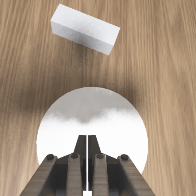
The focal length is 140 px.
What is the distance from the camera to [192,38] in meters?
0.27

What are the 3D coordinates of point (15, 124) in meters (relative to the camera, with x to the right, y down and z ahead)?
(-0.111, 0.035, 0.184)

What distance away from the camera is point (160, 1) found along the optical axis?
0.28m

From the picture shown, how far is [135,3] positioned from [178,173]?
0.28 m

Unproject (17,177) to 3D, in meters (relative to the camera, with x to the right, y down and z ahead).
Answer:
(-0.101, 0.099, 0.171)

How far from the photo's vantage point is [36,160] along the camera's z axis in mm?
179

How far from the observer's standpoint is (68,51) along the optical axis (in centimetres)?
22.2

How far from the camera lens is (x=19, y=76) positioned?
0.20 metres

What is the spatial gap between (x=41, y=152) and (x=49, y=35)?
17.4 centimetres

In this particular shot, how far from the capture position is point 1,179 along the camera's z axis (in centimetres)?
16.7

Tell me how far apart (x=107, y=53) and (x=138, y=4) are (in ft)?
0.40

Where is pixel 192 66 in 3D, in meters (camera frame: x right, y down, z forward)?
(0.157, -0.052, 0.256)

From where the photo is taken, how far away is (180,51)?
0.26 meters

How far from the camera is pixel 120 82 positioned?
0.23 meters

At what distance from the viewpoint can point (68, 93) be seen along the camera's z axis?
192 mm
